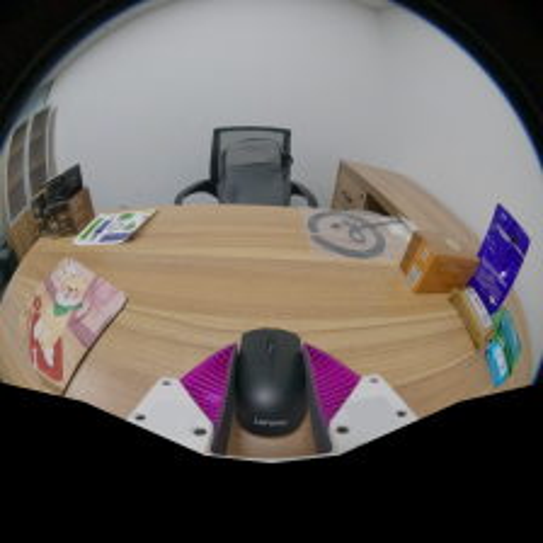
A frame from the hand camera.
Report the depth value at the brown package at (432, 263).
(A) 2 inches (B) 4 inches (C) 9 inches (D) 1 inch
(C)
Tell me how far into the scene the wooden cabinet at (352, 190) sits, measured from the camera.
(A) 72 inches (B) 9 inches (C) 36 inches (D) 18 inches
(C)
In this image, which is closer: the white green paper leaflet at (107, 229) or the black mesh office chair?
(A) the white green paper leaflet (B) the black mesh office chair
(A)
